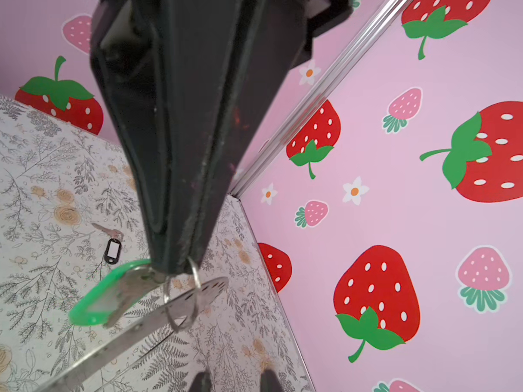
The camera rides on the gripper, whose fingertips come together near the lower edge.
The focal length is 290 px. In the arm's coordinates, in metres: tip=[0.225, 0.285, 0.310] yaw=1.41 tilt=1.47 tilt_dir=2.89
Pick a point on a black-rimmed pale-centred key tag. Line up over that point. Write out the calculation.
Black-rimmed pale-centred key tag: at (113, 251)
Spot straight below the gripper: below the image
Offset right in the image: about -0.013 m
Offset up in the image: about 0.325 m
Image right, in the arm's axes = (cos(yaw), sin(yaw)) = (cos(1.41), sin(1.41)) = (0.160, 0.987)
Image up, in the arm's axes = (-sin(yaw), cos(yaw)) = (-0.987, 0.160)
Move = offset right * image right + offset up * image up = -0.013 * (0.160, 0.987) + 0.325 * (-0.987, 0.160) = (-0.323, 0.039) m
New position = tip + move = (0.225, 0.285) + (-0.323, 0.039) = (-0.098, 0.324) m
Distance to move = sqrt((-0.323)^2 + 0.039^2) = 0.325 m
Lined up already (within 0.02 m)? 0.325 >= 0.02, so no
